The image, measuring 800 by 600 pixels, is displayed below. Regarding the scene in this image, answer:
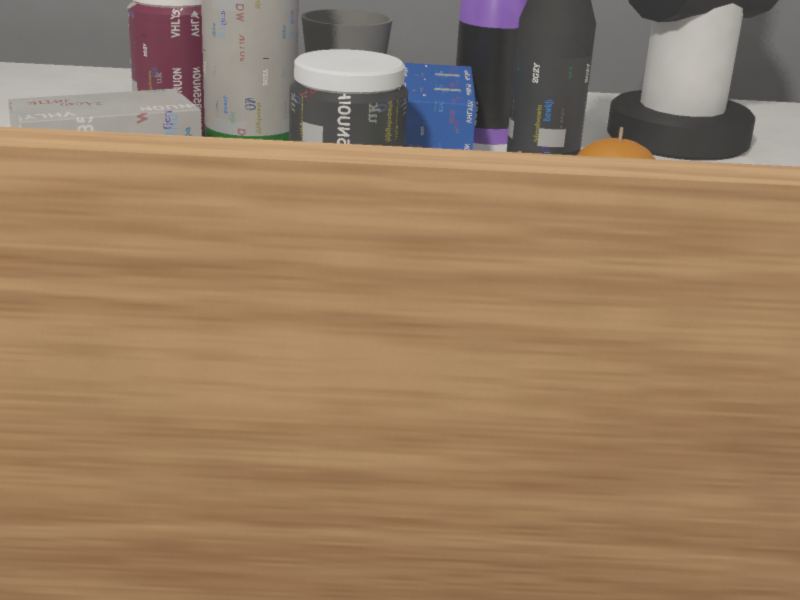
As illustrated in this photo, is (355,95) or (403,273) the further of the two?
(355,95)

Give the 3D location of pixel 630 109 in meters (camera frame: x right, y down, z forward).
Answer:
(0.218, -0.180, 1.007)

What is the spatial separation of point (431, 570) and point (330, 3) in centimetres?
104.5

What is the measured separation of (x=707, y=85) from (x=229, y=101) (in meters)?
0.446

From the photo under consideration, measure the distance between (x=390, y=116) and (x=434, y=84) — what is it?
173 millimetres

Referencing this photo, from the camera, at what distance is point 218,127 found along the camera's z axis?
2.787 feet

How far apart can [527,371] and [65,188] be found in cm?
15.5

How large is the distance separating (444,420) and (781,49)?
1.140m

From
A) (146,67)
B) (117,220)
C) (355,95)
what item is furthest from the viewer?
(146,67)

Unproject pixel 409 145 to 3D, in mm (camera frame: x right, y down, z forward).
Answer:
(8, -125, 859)

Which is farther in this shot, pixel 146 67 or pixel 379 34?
pixel 379 34

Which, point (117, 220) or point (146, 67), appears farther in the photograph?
point (146, 67)

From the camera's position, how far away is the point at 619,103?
1026 mm

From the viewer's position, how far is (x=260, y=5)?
2.639 feet

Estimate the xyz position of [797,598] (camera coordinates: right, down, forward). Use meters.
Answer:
(0.144, 0.108, 0.384)

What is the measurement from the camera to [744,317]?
0.337 meters

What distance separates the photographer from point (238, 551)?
0.377 meters

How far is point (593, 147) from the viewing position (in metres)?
0.792

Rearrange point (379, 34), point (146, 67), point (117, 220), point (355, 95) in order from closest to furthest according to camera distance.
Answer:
point (117, 220), point (355, 95), point (146, 67), point (379, 34)

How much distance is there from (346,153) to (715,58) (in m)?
0.738

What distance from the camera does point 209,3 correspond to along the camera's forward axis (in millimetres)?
814

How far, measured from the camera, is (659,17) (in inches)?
37.76

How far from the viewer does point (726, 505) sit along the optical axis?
0.368m
